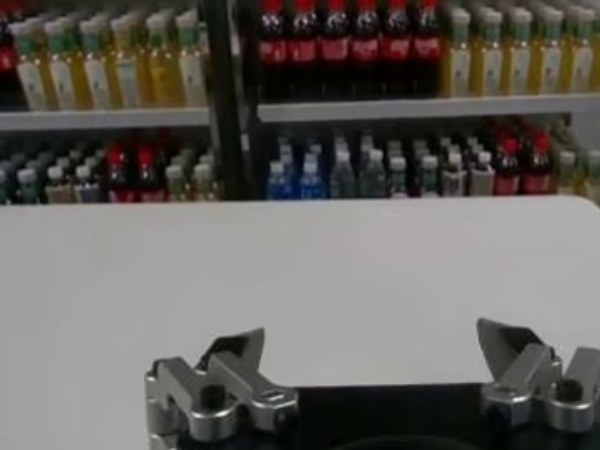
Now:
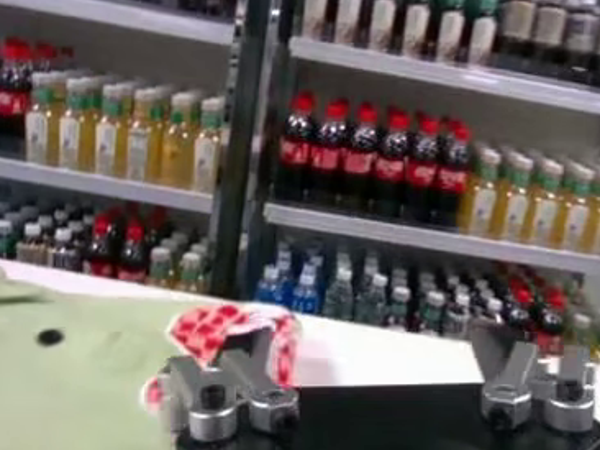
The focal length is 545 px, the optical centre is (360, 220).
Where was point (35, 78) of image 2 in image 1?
[13, 29]
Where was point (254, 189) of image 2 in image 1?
[243, 93]
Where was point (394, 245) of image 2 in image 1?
[384, 120]
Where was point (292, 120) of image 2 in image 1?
[265, 20]
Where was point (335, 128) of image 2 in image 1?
[307, 19]
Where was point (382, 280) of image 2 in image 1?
[379, 154]
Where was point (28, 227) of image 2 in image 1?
[51, 171]
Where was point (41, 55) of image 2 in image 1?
[11, 4]
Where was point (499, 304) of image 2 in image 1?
[489, 156]
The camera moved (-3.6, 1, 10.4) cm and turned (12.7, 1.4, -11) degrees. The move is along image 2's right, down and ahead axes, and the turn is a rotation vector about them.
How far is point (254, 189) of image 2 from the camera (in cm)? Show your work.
Match in image 1: (243, 93)
Lens distortion: small
With the camera's turn undone = (243, 93) rotated by (-12.7, -1.4, 11) degrees = (247, 194)
Shift in x = 247 - 254 = -7 px, too small to triangulate
Depth by eye: about 111.8 cm
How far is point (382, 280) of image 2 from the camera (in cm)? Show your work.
Match in image 1: (379, 154)
Lens distortion: small
With the camera's turn undone = (379, 154) rotated by (-12.7, -1.4, 11) degrees = (366, 278)
Shift in x = 366 - 382 = -16 px
Pixels from centre = 366 - 360 = 6 px
Depth = (focal length * move right - pixels from centre * move ahead) / shift = (545 * (-3.6) - 6 * 10.4) / (-16) = (-1962 - 62.4) / (-16) = -2024.4 / (-16) = 126.5 cm
